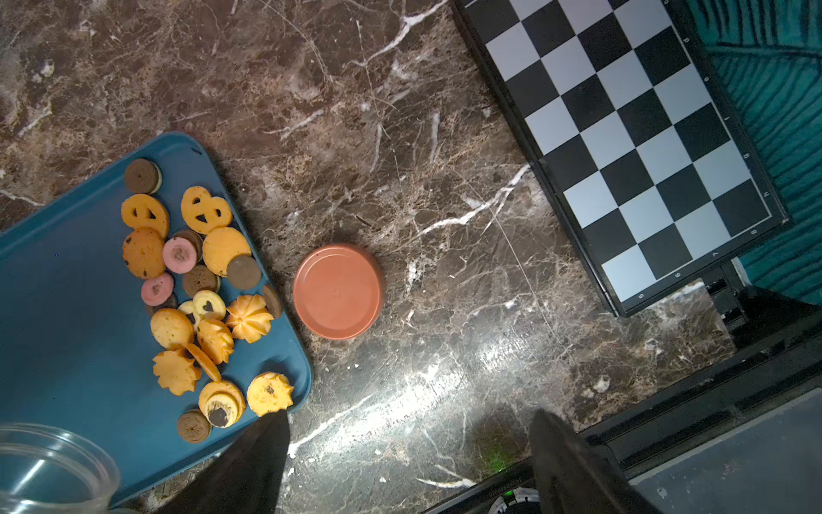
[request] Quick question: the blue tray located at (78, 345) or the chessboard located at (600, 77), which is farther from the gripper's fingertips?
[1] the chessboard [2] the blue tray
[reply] [2]
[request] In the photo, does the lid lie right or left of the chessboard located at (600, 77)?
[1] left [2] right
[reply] [1]
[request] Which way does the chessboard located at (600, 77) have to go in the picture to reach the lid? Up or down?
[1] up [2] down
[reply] [2]
